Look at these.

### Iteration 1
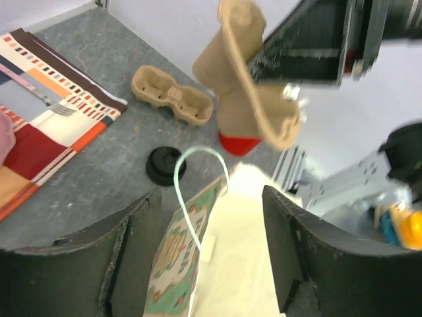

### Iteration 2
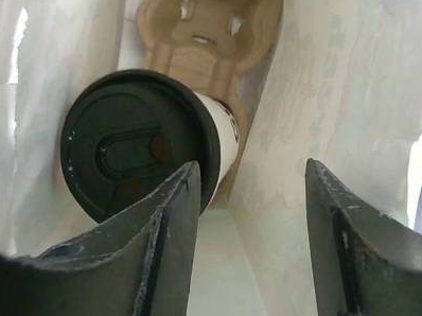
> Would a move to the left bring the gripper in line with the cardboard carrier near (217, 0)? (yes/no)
yes

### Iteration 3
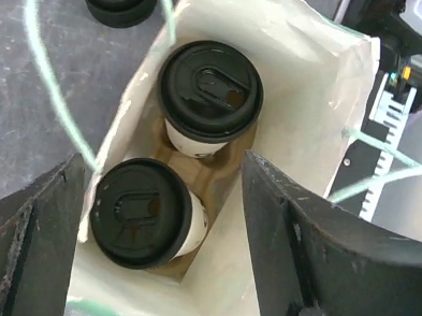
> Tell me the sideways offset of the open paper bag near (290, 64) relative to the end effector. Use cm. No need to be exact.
10 cm right, approximately.

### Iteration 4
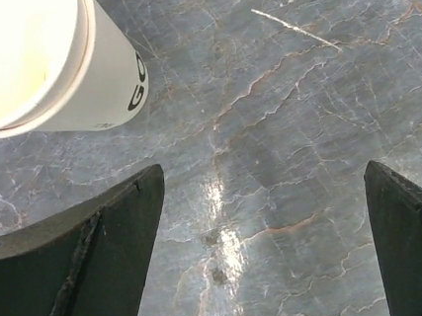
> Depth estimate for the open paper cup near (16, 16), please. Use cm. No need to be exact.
Close to 15 cm.
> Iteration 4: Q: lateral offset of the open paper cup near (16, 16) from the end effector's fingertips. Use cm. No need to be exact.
About 9 cm left.
